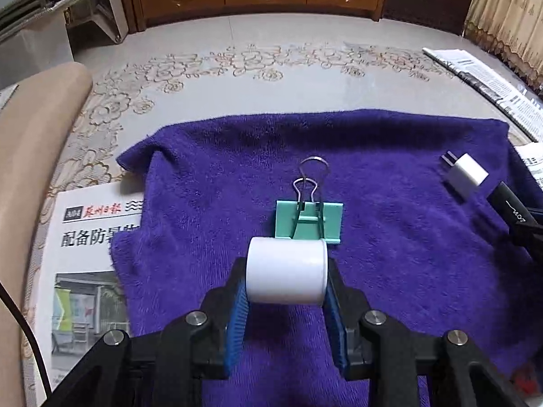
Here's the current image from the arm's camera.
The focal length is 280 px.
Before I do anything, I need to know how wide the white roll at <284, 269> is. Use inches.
About 1.2 inches.
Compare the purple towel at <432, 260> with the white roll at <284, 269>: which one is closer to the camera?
It's the white roll.
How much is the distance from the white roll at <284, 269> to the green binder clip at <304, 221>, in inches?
About 2.7 inches.
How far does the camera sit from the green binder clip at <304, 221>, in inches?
The camera is 6.6 inches from the green binder clip at <304, 221>.
